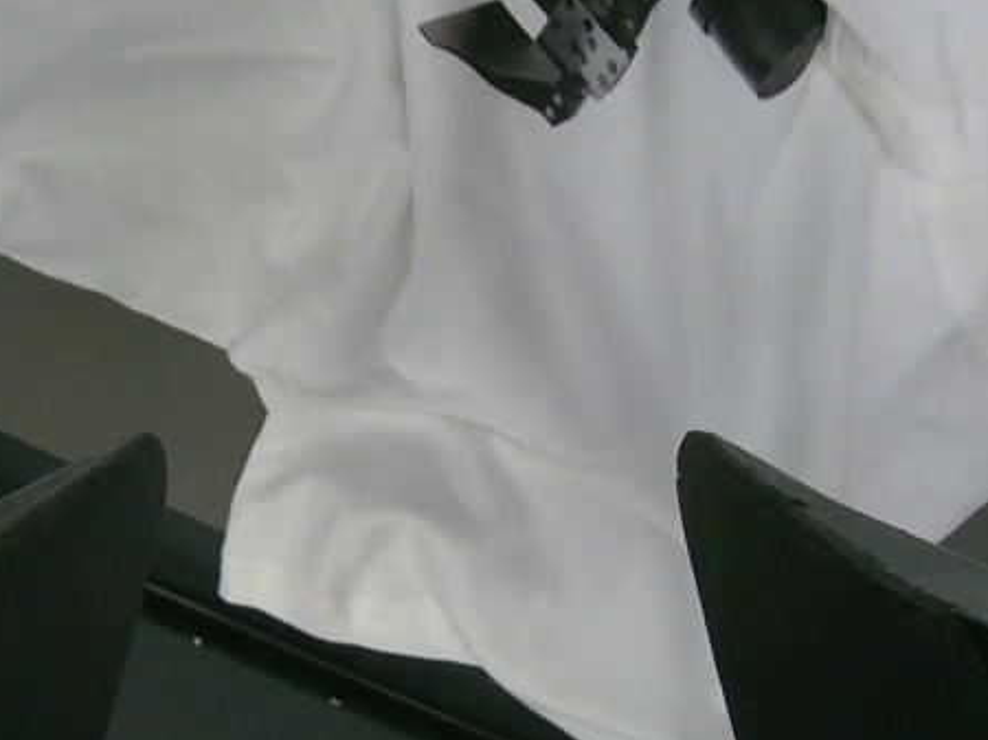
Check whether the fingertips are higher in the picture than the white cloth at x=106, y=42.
no
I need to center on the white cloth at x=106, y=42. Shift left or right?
left
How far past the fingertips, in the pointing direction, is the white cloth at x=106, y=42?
about 0.154 m
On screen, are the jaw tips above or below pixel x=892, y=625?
above
